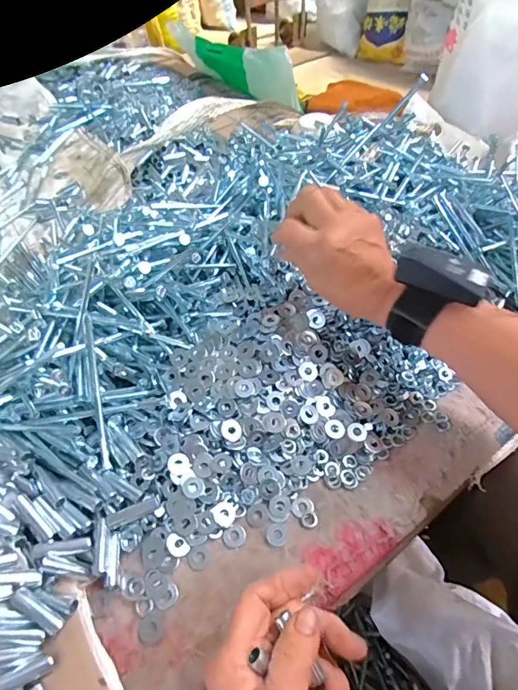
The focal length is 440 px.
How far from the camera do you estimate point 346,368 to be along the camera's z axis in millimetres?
447

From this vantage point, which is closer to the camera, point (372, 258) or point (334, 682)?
point (334, 682)

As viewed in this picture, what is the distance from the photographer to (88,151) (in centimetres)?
85.0

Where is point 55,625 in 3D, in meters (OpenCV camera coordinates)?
(-0.145, 0.201, 0.318)

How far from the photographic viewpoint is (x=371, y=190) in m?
0.558

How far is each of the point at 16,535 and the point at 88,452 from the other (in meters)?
0.081

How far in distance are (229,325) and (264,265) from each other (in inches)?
3.39

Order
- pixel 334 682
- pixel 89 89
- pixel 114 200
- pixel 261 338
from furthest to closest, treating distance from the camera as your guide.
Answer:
pixel 89 89
pixel 114 200
pixel 261 338
pixel 334 682

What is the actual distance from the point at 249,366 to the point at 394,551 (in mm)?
202

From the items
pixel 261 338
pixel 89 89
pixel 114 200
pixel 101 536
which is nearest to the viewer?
pixel 101 536

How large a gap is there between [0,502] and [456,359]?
0.388m

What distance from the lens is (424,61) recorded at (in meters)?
2.265

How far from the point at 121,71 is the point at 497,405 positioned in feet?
3.898

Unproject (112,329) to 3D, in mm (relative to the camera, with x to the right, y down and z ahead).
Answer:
(-154, -16, 465)

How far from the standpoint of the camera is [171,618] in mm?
336

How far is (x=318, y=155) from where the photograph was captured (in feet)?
2.075

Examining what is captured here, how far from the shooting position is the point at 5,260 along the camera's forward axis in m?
0.652

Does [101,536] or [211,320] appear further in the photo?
[211,320]

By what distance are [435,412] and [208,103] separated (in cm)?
61.8

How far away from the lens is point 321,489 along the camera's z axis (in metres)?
0.393

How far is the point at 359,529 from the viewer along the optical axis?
1.195 feet

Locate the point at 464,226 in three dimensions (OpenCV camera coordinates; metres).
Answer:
(0.252, -0.145, 0.544)
